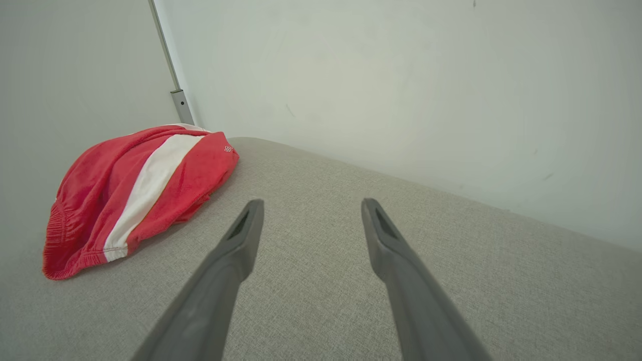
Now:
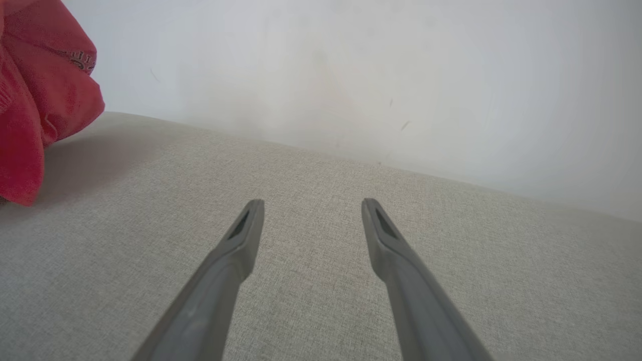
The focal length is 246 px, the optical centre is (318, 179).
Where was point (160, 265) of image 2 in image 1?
[361, 292]
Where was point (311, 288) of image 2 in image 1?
[511, 342]
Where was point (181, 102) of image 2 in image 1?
[309, 133]
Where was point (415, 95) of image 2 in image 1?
[566, 146]
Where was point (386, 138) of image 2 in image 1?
[523, 187]
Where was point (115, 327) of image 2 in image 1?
[339, 342]
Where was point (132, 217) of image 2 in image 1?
[321, 241]
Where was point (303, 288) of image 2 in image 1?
[504, 340]
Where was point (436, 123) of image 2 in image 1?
[588, 178]
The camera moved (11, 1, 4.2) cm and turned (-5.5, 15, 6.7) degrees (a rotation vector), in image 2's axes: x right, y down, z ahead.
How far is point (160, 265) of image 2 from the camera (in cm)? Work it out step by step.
Same point in image 1: (361, 292)
Lens distortion: small
With the camera's turn undone = (361, 292) rotated by (5.5, -15, -6.7) degrees = (307, 261)
Disparity in x = 307 - 160 = 147 px
Pixels from centre = 307 - 318 = -11 px
Depth = (focal length × move right - pixels from centre × move ahead) / disparity = (246 × 11 - (-11) × 4.2) / 147 = (2706 - (-46.2)) / 147 = 2752.2 / 147 = 18.7 cm
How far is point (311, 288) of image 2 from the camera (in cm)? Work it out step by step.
Same point in image 1: (511, 342)
Lens distortion: too large to triangulate
Estimated depth ≈ 17.6 cm
